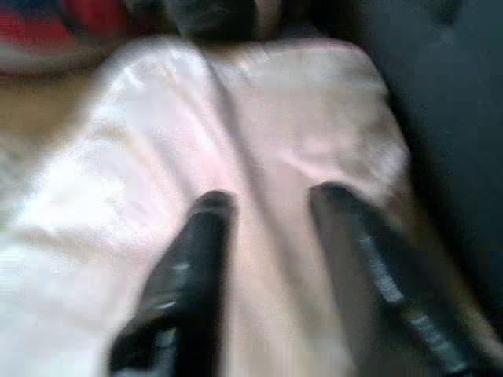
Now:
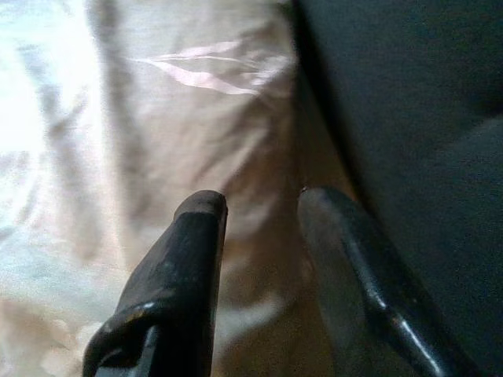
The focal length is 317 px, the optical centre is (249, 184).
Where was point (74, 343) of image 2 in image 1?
out of view
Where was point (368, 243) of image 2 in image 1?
on the gripper
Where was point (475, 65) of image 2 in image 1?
out of view
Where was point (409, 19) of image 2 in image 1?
out of view
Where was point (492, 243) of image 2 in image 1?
out of view
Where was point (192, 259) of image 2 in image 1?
on the gripper
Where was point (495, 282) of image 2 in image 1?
out of view
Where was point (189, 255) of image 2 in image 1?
on the gripper
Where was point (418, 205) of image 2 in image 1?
out of view
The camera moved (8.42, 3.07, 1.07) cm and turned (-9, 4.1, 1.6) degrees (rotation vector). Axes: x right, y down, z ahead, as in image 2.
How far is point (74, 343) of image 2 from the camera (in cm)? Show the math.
In image 1: out of view, so can't triangulate
Depth ~ 15.0 cm
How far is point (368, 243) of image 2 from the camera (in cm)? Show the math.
In image 1: it moves with the camera, so can't triangulate
Depth ~ 6.5 cm
